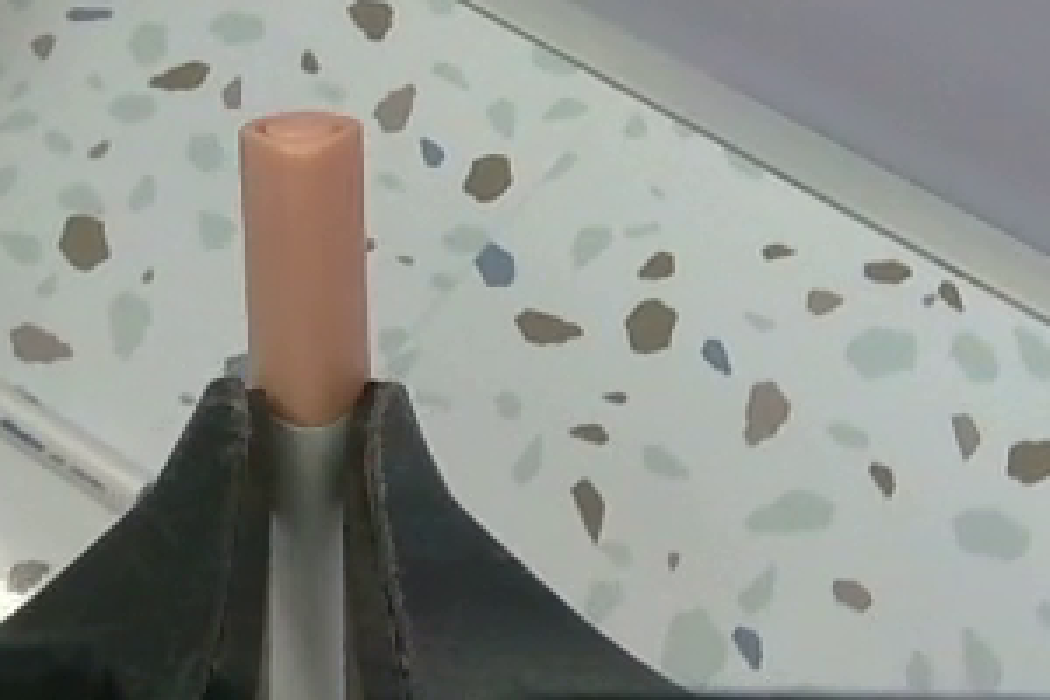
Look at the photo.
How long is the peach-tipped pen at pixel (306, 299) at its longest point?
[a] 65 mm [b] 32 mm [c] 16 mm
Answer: [b]
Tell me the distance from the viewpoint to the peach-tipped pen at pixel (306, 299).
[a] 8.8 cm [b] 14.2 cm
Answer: [b]
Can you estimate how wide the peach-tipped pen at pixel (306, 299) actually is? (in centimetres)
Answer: 1.3 cm
